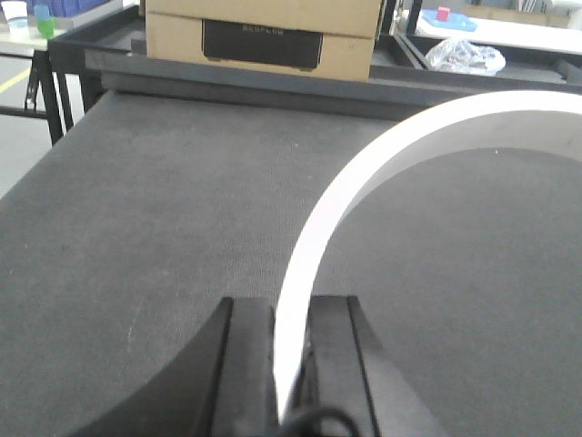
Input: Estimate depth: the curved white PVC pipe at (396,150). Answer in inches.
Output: Its depth is about 5.6 in.
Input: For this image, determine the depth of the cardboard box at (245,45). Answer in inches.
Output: Maybe 36.6 in.
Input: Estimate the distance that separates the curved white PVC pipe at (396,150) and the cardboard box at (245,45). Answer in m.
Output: Estimated: 0.849 m.
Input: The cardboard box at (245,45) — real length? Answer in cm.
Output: 45.8 cm end to end.
